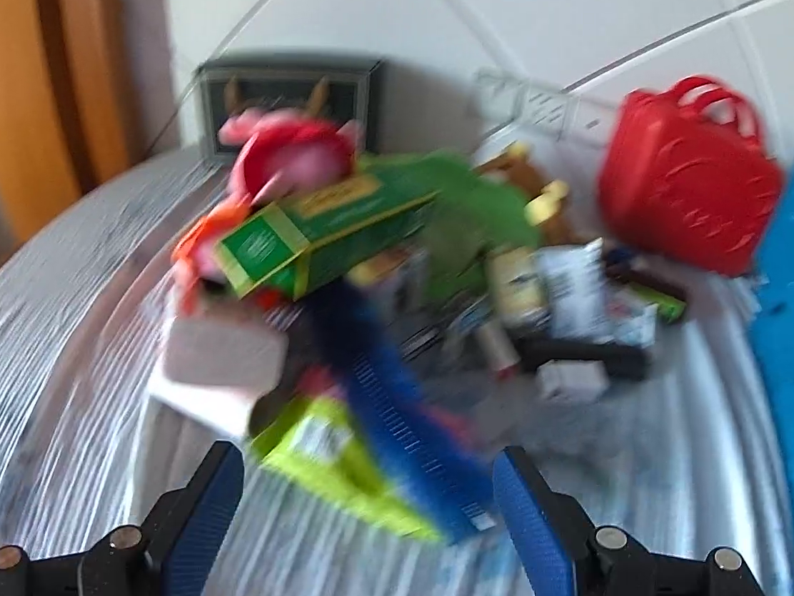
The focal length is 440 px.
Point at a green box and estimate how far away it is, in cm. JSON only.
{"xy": [295, 244], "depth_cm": 31.3}
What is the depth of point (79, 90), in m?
0.573
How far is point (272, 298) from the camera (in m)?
0.393
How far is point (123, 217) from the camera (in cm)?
55.5
